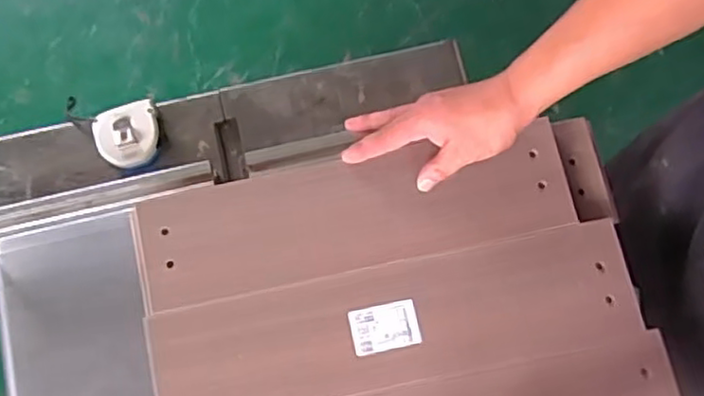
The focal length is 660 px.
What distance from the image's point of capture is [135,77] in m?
1.744

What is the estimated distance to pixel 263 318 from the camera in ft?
2.045

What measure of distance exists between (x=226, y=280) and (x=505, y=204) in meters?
0.282

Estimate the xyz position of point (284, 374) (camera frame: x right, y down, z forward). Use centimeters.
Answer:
(-6.2, 16.3, 61.1)

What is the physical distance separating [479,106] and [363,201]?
0.473ft

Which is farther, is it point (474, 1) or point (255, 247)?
point (474, 1)

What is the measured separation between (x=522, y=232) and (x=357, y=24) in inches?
53.33

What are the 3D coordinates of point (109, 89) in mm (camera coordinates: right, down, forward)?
(-638, -285, 1741)

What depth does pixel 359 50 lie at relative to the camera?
1.895 metres

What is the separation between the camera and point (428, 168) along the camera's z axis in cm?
64.5

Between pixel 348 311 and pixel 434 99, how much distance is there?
0.704ft

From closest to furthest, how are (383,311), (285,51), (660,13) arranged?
1. (660,13)
2. (383,311)
3. (285,51)

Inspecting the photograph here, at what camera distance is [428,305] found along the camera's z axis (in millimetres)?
629

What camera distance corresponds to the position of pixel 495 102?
1.953 feet

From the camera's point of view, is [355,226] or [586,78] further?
[355,226]

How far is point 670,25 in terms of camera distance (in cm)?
52.1

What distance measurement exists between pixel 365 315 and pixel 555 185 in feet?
0.754

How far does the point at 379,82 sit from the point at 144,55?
1.191 metres

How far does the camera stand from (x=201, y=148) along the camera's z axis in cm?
75.2

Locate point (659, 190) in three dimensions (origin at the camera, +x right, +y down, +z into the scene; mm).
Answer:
(323, -7, 705)

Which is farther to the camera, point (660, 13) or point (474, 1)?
point (474, 1)

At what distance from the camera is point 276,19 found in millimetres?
1894

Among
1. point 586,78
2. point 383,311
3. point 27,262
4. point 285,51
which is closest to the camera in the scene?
point 586,78
